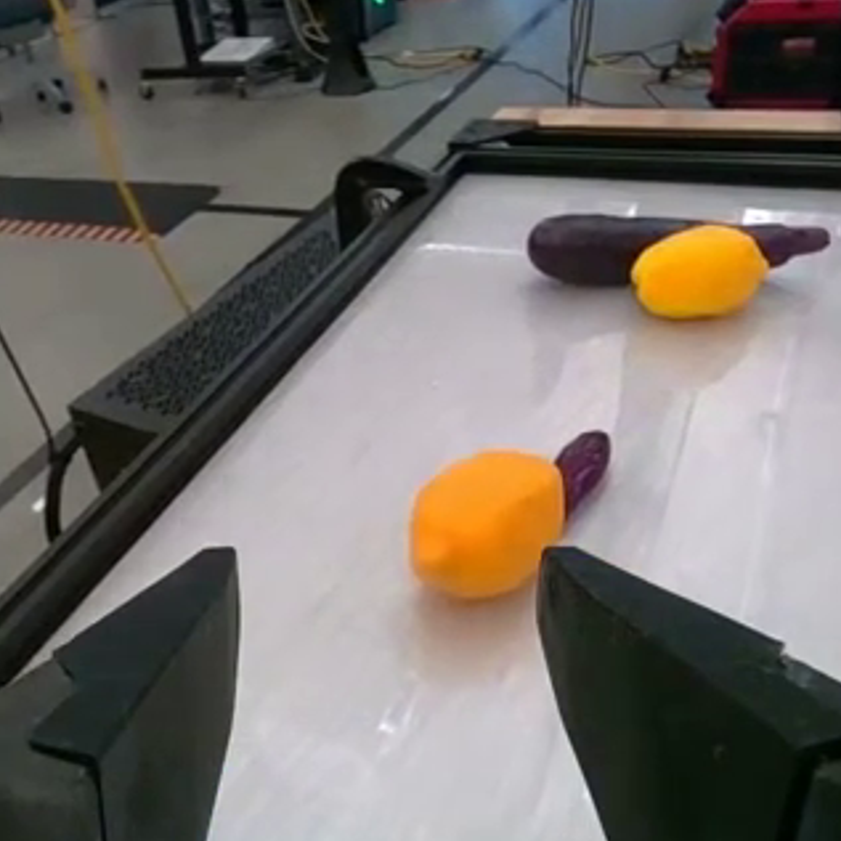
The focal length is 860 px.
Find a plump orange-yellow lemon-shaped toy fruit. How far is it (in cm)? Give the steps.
Location: (699, 271)
Endpoints: (632, 271), (765, 271)
Size in the image = 765 - 632 = 133 px
Physical size: about 6.9 cm
Distance from the camera = focal length * physical size / size in the image = 860 * 6.9 / 133 = 44.6 cm
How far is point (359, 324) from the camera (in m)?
0.530
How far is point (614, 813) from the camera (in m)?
0.087
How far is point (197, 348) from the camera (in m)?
1.120
